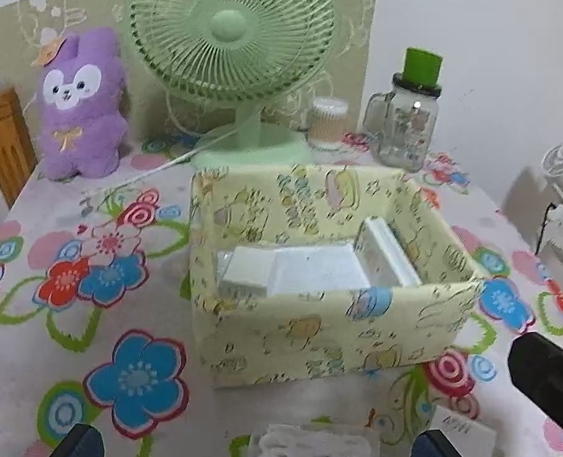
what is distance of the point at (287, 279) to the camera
34.5 cm

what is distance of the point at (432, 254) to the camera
29.3 cm

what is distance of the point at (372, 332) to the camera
23.6 cm

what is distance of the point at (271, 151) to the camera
52.3 cm

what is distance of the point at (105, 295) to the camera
32.5 cm

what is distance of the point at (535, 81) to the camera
64.1 cm

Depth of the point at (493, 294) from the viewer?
36.8 cm

